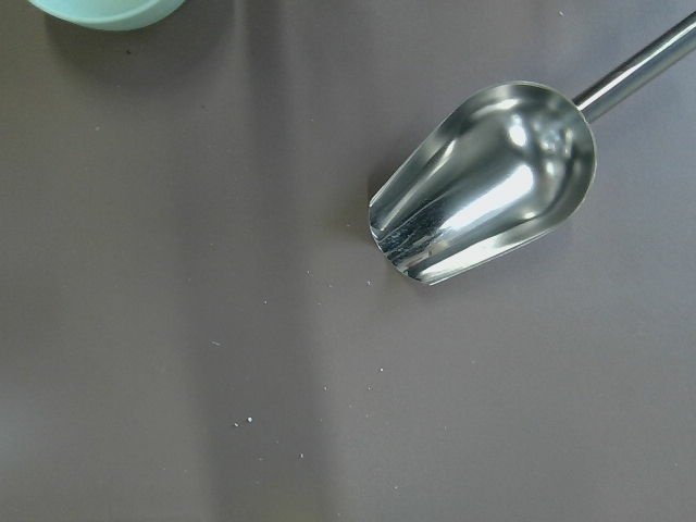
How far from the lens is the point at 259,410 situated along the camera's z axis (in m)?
0.363

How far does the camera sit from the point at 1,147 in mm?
362

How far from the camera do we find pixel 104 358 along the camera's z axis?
0.366 metres

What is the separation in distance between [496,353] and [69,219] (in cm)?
32.0

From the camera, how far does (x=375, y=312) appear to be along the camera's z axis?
1.167 ft

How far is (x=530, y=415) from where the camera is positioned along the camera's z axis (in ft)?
1.162

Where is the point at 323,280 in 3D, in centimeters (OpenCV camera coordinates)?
(-1.8, 1.5, 35.6)

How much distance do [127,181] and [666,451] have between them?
0.426 metres

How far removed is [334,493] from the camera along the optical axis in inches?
14.30

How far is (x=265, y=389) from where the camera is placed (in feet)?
1.187

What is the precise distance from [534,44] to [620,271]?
0.547ft

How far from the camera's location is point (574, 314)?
35.0 cm

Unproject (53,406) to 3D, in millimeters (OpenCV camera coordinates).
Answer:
(-218, 108, 369)

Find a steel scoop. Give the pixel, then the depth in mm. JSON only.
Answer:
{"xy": [484, 178], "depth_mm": 324}

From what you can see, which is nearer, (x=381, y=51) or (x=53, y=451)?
(x=381, y=51)

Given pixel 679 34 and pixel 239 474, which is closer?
pixel 679 34

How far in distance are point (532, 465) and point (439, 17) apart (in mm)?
319
